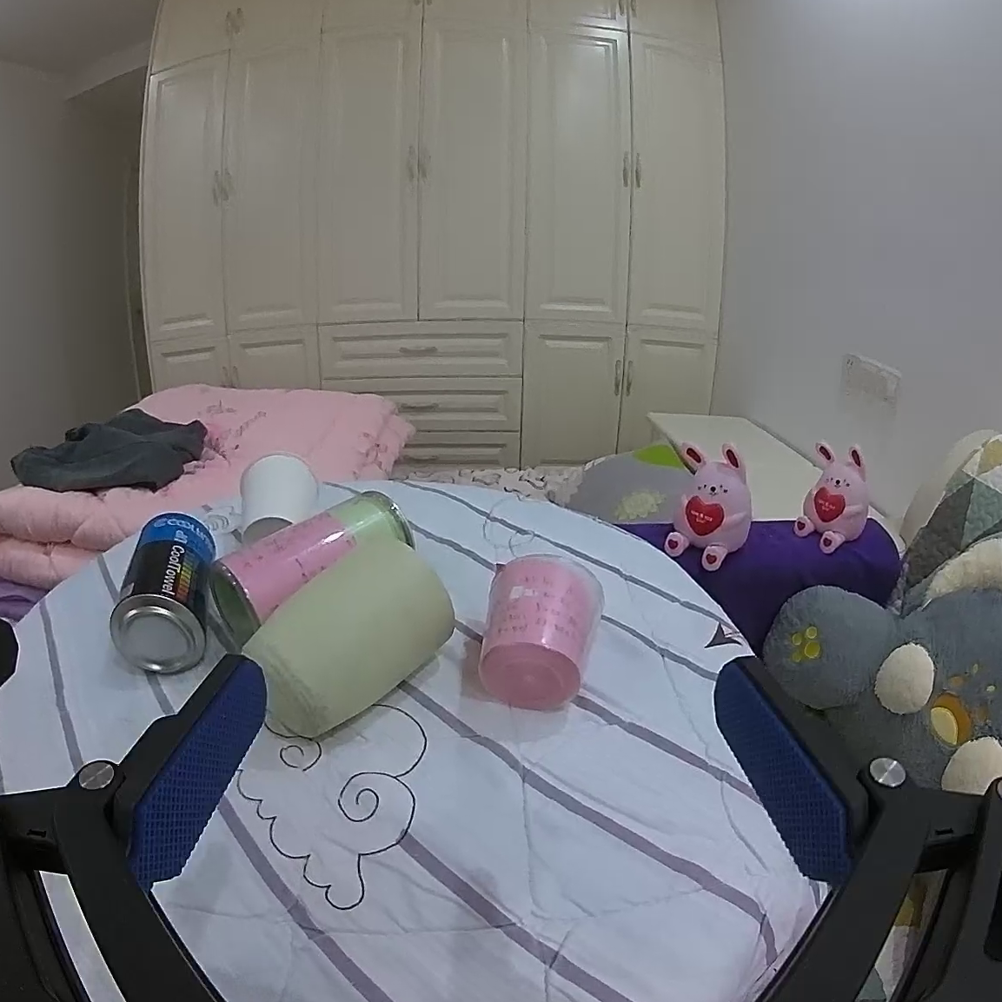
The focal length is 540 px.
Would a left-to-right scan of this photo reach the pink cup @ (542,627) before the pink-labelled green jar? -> no
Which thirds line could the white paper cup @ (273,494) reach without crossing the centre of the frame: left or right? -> left
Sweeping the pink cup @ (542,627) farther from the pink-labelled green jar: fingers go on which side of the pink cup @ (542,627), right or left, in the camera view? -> left
